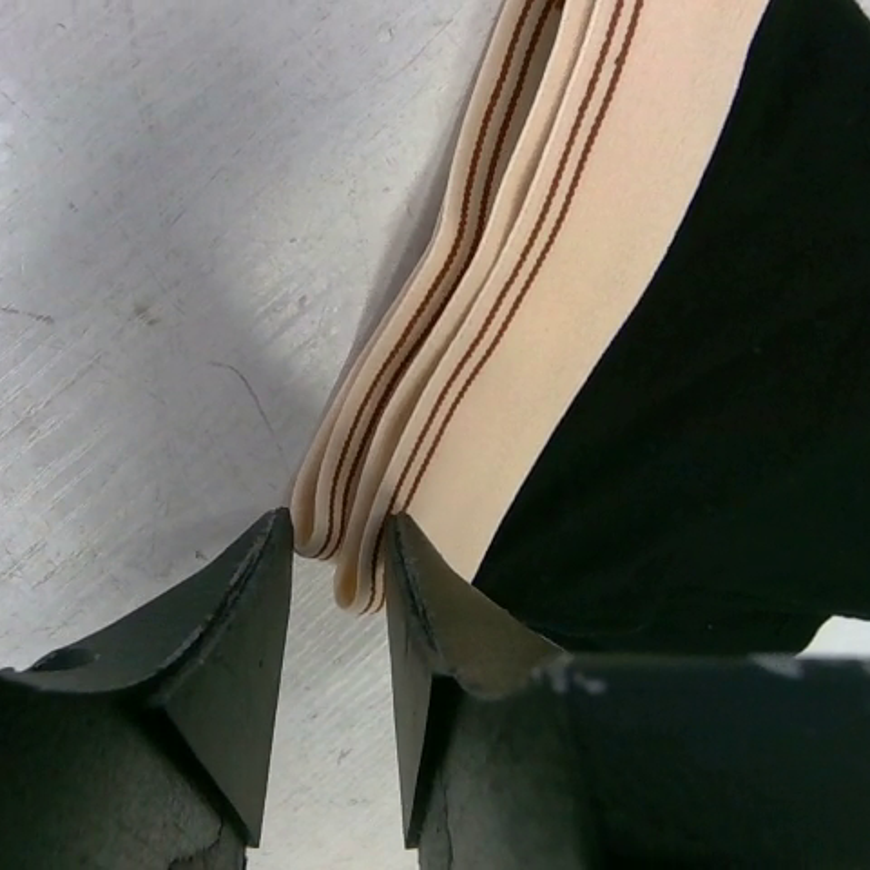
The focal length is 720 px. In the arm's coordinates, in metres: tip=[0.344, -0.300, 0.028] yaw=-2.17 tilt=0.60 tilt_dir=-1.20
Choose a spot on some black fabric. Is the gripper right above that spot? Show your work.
Black fabric: at (738, 488)
Where the gripper would land: (335, 515)
Gap right in the image ≈ 0.112 m
Gap up in the image ≈ -0.011 m, after correcting for the viewing angle (in raw pixels, the point is above the landing spot)
Image right, in the arm's axes = (cos(yaw), sin(yaw)) = (cos(-2.17), sin(-2.17)) = (-0.564, -0.826)
Image up, in the arm's axes = (-sin(yaw), cos(yaw)) = (0.826, -0.564)
Move = gap right × image right + gap up × image up = 0.112 × (-0.564, -0.826) + (-0.011) × (0.826, -0.564) = (-0.072, -0.086) m
Goal = tip + move = (0.344, -0.300) + (-0.072, -0.086) = (0.272, -0.386) m
Distance to move = √((-0.072)² + (-0.086)²) = 0.112 m
Lined up (within 0.02 m)? 0.112 ≥ 0.02, so no
